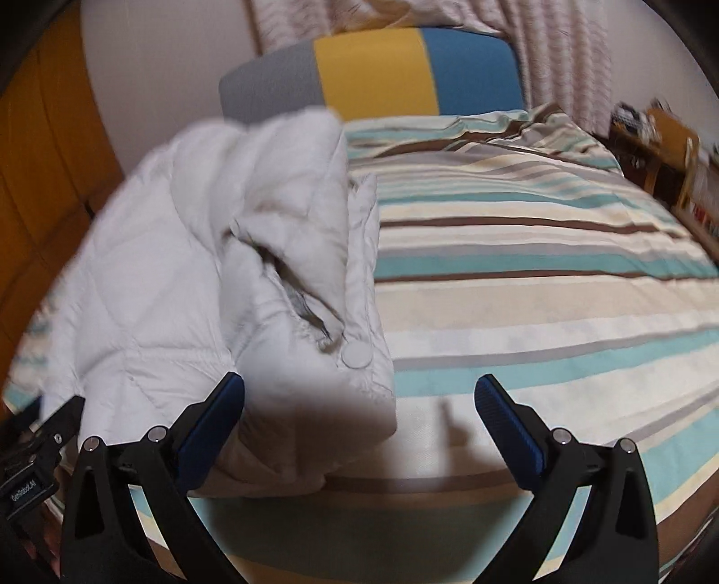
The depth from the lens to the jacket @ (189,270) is 139 millimetres.
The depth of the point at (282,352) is 107 millimetres.
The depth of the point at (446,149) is 386 millimetres.
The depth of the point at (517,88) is 701 millimetres.
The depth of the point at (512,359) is 162 millimetres.
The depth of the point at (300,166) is 154 millimetres.
